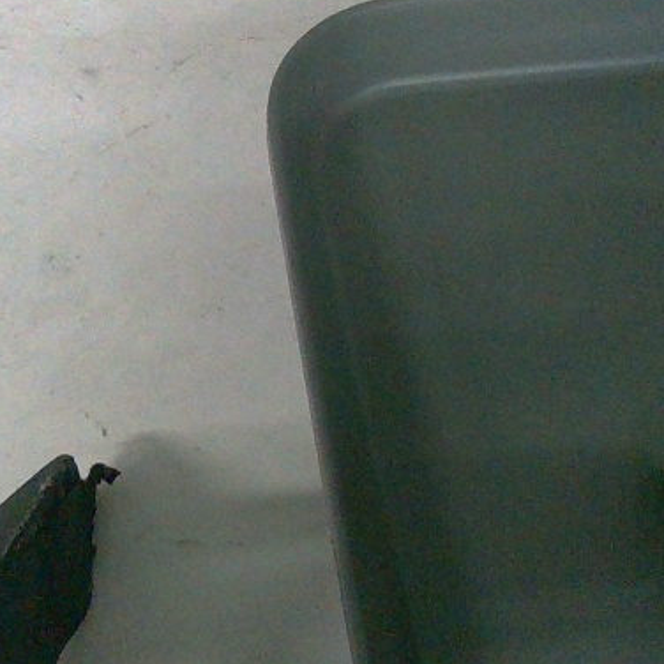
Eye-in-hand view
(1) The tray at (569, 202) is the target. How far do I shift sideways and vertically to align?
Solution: Right: 42 millimeters, up: 19 millimeters
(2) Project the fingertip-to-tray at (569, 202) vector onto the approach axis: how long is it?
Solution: Approximately 53 millimeters
